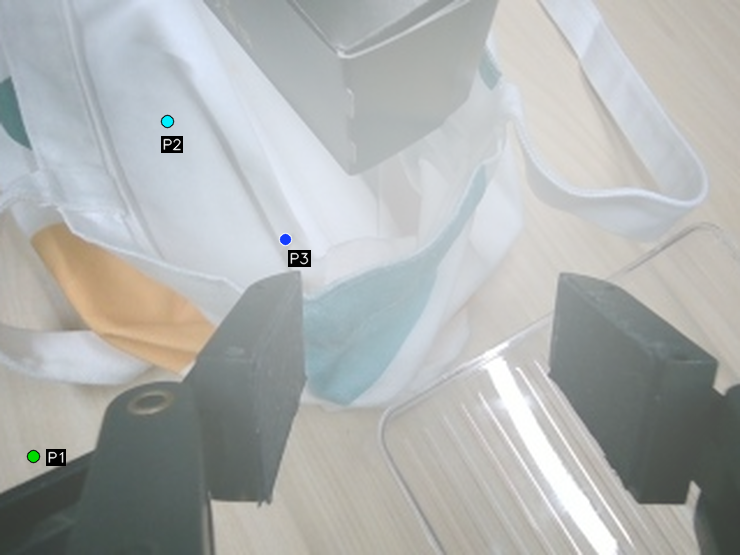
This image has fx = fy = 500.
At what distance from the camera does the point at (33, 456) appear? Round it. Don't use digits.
Twenty-one centimetres.
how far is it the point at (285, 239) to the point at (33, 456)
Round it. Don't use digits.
Fourteen centimetres.
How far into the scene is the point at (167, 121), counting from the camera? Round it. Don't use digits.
Twenty-four centimetres.
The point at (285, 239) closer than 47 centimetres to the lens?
Yes.
